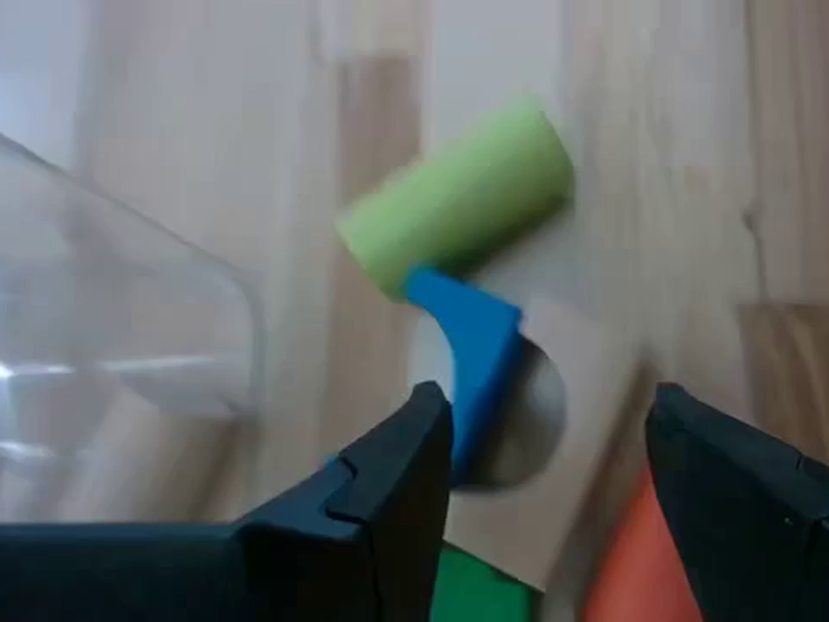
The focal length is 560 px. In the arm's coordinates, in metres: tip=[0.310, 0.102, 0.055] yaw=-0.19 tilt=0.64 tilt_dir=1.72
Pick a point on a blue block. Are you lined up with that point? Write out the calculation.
Blue block: at (475, 355)
Where the gripper would land if lowered vertically: (561, 420)
Error right in the picture ≈ -0.019 m
Error up in the picture ≈ 0.016 m
Picture right, in the arm's axes = (cos(yaw), sin(yaw)) = (cos(-0.19), sin(-0.19)) = (0.982, -0.189)
Picture up, in the arm's axes = (-sin(yaw), cos(yaw)) = (0.189, 0.982)
Move = error right × picture right + error up × picture up = -0.019 × (0.982, -0.189) + 0.016 × (0.189, 0.982) = (-0.016, 0.019) m
Target = tip + move = (0.310, 0.102) + (-0.016, 0.019) = (0.294, 0.121) m
Distance to move = √((-0.016)² + 0.019²) = 0.025 m
Lined up (within 0.02 m)? 0.025 ≥ 0.02, so no
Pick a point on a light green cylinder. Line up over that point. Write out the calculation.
Light green cylinder: at (456, 192)
Where the gripper would land if lowered vertically: (561, 420)
Error right in the picture ≈ -0.024 m
Error up in the picture ≈ 0.057 m
Picture right, in the arm's axes = (cos(yaw), sin(yaw)) = (cos(-0.19), sin(-0.19)) = (0.982, -0.189)
Picture up, in the arm's axes = (-sin(yaw), cos(yaw)) = (0.189, 0.982)
Move = error right × picture right + error up × picture up = -0.024 × (0.982, -0.189) + 0.057 × (0.189, 0.982) = (-0.013, 0.061) m
Target = tip + move = (0.310, 0.102) + (-0.013, 0.061) = (0.297, 0.163) m
Distance to move = √((-0.013)² + 0.061²) = 0.062 m
Lined up to begin with (within 0.02 m)? 0.062 ≥ 0.02, so no
